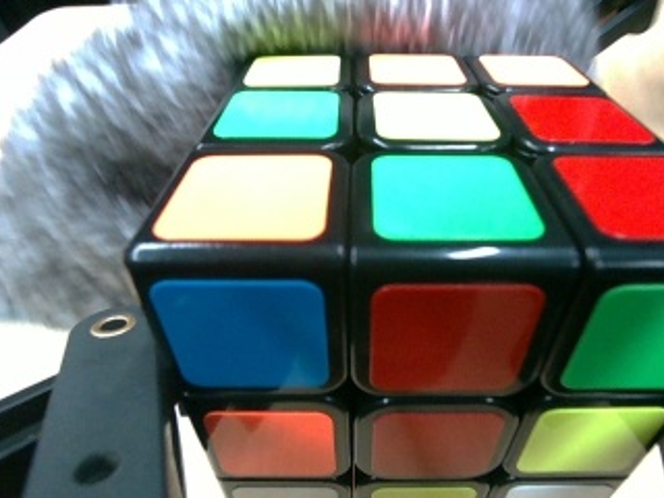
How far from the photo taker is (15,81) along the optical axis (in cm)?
40.5

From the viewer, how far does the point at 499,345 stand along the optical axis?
6.1 centimetres

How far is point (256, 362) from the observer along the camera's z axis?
6.6 cm

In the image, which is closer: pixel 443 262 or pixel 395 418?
pixel 443 262

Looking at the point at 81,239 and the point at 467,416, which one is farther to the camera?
the point at 81,239

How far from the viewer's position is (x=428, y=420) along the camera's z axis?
7.3 centimetres

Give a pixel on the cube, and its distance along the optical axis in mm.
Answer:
[455, 258], 52 mm

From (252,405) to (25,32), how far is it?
0.55 m

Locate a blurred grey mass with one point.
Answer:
(81, 187)

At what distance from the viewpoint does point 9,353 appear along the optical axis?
8.78 inches

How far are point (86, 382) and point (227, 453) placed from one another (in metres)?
0.03

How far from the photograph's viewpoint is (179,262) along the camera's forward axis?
2.20 inches

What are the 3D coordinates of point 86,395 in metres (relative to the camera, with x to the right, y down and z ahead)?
(-0.033, 0.020, 0.062)

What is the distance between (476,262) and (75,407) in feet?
0.18

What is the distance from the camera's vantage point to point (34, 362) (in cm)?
21.8

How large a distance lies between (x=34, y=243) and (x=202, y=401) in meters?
0.08

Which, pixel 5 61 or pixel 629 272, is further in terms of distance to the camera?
pixel 5 61

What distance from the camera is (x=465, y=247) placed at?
2.04 inches

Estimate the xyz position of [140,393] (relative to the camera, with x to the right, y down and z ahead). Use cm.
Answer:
(-2.6, 1.9, 6.3)
